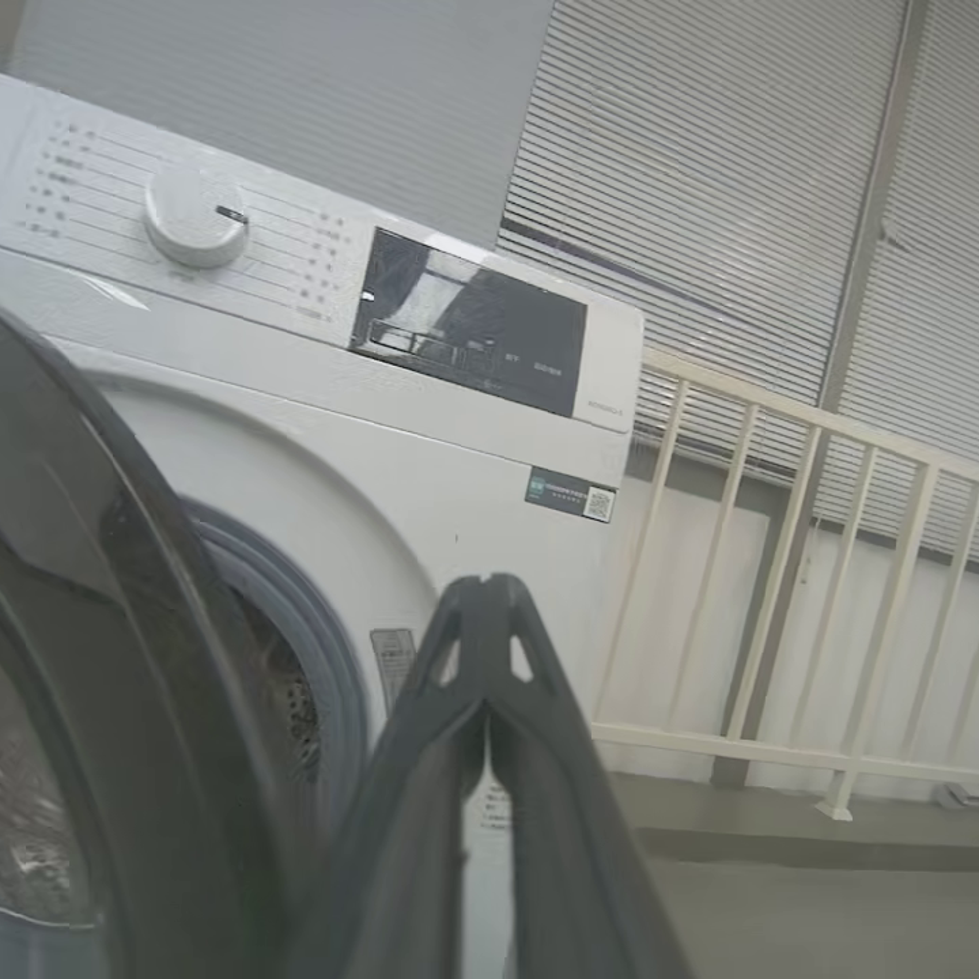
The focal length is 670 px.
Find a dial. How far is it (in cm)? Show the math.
Position in the image: (195, 219)
Edge pixels: (144, 215), (248, 215)
Size in the image = 248 - 144 = 104 px
Actual size ~ 5.2 cm
Depth = focal length * actual size / size in the image = 670 * 5.2 / 104 = 33.5 cm
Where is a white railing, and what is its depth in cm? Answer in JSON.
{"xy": [928, 543], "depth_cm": 150.8}
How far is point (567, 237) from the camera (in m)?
1.29
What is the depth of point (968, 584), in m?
1.56
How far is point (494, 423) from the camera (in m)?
0.43
